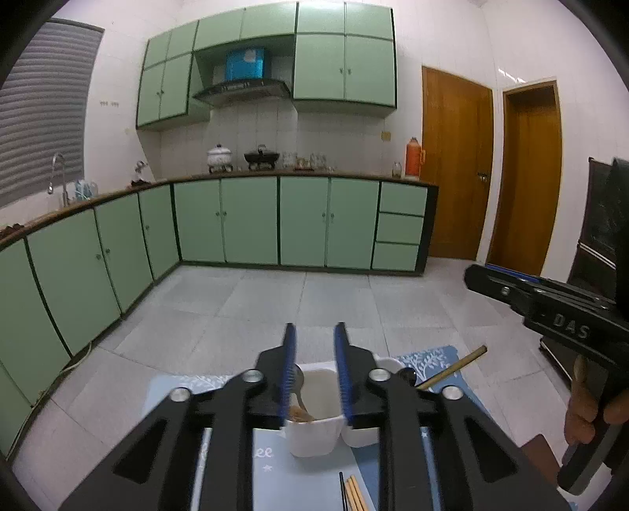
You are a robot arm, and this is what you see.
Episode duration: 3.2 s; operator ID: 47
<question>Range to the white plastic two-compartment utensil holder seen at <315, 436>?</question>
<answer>That's 0.22 metres.</answer>
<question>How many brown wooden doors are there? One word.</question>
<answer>Two</answer>
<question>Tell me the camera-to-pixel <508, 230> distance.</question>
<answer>About 2.02 metres.</answer>
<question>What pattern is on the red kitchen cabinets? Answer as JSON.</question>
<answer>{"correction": "The kitchen cabinets are plain green, not red, and have no pattern."}</answer>
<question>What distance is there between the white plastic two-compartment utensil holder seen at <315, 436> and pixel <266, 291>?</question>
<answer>Estimated: 1.49 metres.</answer>
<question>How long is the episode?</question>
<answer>3.2 seconds</answer>
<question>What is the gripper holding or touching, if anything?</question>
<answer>The gripper doesn't appear to be holding anything; its jaws are open in front of a white utensil holder.</answer>
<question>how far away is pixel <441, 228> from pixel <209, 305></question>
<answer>2.29 metres</answer>
